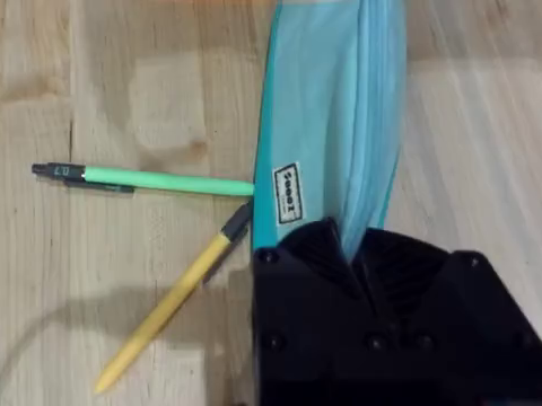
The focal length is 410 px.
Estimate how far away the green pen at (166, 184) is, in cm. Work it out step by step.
Physical size: about 14.2 cm
Opposite edges: (32, 171), (251, 193)
Apparent size = sqrt((251 - 32)^2 + (193 - 171)^2) = 220 px
Distance from the camera = focal length * physical size / apparent size = 410 * 14.2 / 220 = 26.5 cm
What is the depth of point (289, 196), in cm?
22.9
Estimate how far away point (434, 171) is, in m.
0.29
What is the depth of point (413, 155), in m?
0.29
